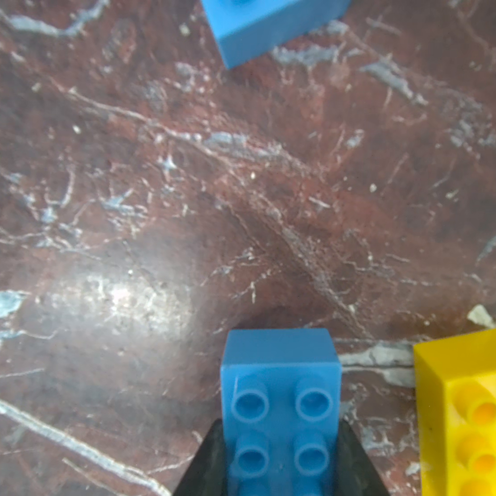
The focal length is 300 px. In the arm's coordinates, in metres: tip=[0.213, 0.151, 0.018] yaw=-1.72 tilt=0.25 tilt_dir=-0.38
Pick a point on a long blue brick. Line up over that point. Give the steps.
Long blue brick: at (282, 418)
Going straight down, the gripper lands at: (280, 434)
Error right in the image ≈ 0.000 m
Error up in the image ≈ 0.015 m
Image right, in the arm's axes = (cos(yaw), sin(yaw)) = (cos(-1.72), sin(-1.72)) = (-0.149, -0.989)
Image up, in the arm's axes = (-sin(yaw), cos(yaw)) = (0.989, -0.149)
Move = error right × image right + error up × image up = 0.000 × (-0.149, -0.989) + 0.015 × (0.989, -0.149) = (0.015, -0.002) m
Goal = tip + move = (0.213, 0.151) + (0.015, -0.002) = (0.228, 0.149) m
Length of the move = √(0.015² + (-0.002)²) = 0.015 m
Lined up to begin with (within 0.02 m)? 0.015 < 0.02, so yes
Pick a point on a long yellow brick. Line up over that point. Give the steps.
Long yellow brick: at (493, 431)
Going straight down, the gripper lands at: (280, 434)
Error right in the image ≈ 0.059 m
Error up in the image ≈ 0.008 m
Image right, in the arm's axes = (cos(yaw), sin(yaw)) = (cos(-1.72), sin(-1.72)) = (-0.149, -0.989)
Image up, in the arm's axes = (-sin(yaw), cos(yaw)) = (0.989, -0.149)
Move = error right × image right + error up × image up = 0.059 × (-0.149, -0.989) + 0.008 × (0.989, -0.149) = (-0.001, -0.060) m
Goal = tip + move = (0.213, 0.151) + (-0.001, -0.060) = (0.212, 0.091) m
Length of the move = √((-0.001)² + (-0.060)²) = 0.060 m
Lined up to begin with (within 0.02 m)? 0.060 ≥ 0.02, so no
